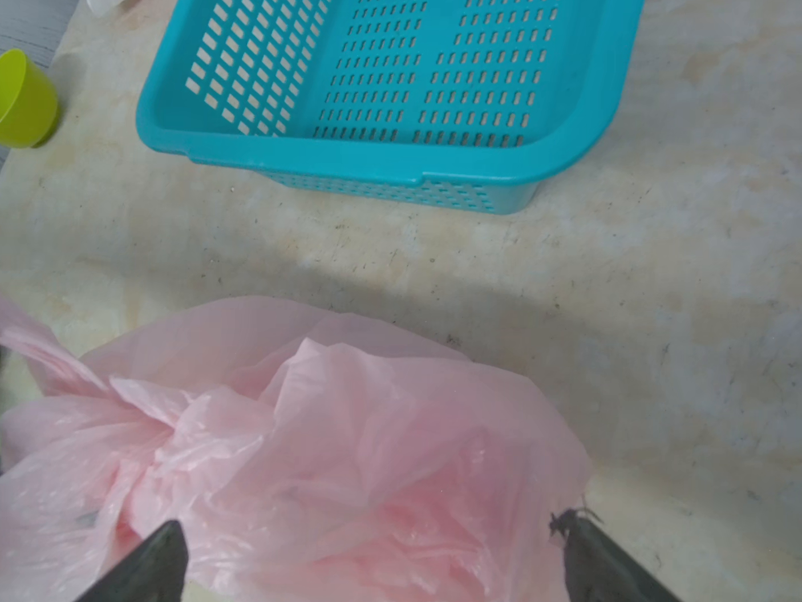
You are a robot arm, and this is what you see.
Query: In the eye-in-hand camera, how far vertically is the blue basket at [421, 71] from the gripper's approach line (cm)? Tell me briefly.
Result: A correction of 10.6 centimetres up.
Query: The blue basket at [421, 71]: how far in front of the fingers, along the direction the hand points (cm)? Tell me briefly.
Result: Still 25.7 centimetres.
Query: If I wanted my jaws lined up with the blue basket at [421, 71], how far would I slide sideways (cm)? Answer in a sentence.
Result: It's 2.9 centimetres to the right.
